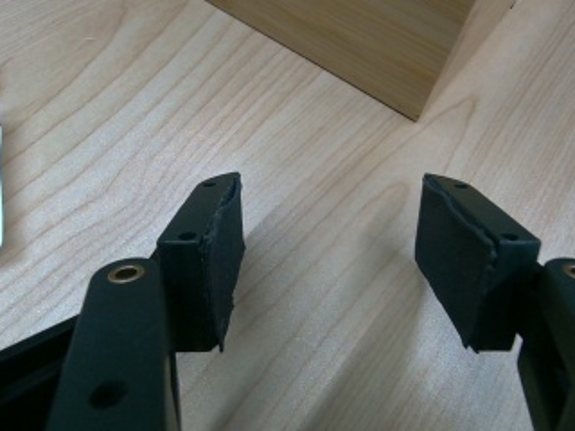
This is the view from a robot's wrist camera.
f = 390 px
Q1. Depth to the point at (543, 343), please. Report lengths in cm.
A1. 6.3 cm

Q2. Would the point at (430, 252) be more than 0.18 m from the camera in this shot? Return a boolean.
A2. false

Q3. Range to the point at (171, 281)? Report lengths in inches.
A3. 2.8 in

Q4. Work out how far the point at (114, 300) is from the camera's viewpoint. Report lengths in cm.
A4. 6.0 cm

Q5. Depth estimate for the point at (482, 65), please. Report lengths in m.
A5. 0.147 m

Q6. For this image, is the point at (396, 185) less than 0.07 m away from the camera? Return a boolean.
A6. false

